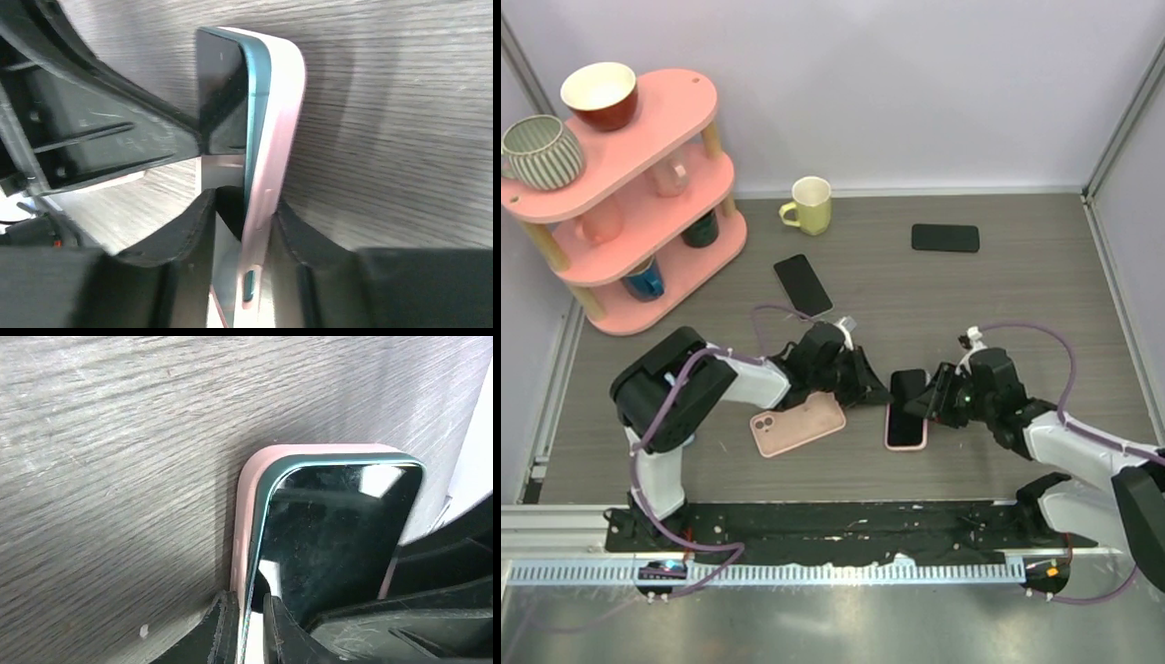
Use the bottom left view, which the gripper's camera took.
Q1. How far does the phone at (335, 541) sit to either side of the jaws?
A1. 3.4 cm to the right

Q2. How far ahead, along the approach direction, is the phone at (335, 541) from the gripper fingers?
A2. about 2.1 cm

